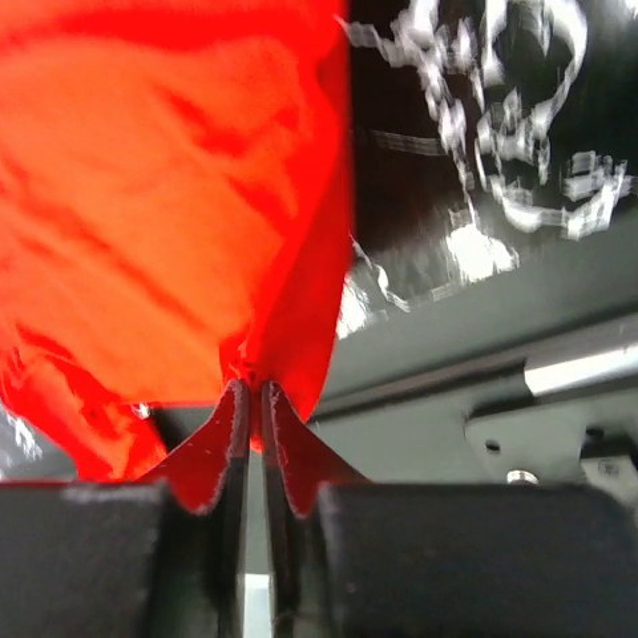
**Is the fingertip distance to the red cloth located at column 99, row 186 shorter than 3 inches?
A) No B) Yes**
A

